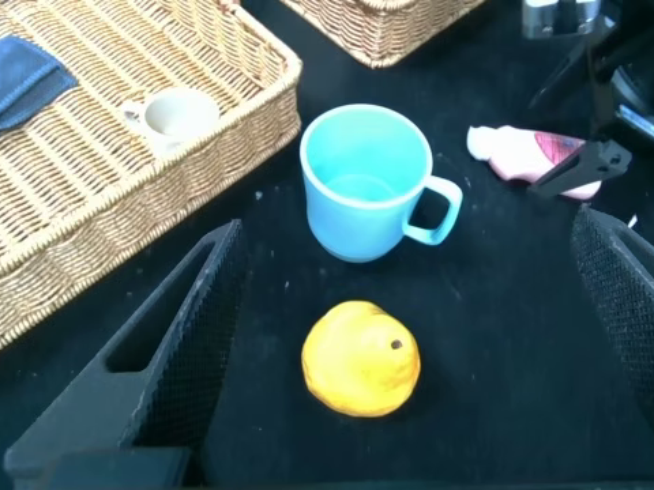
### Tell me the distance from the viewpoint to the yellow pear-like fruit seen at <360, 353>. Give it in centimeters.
Approximately 23.8 cm.

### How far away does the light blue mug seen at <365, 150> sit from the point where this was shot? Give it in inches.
Somewhere near 12.4 in.

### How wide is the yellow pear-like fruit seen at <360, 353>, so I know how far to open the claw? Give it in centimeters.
roughly 7.0 cm

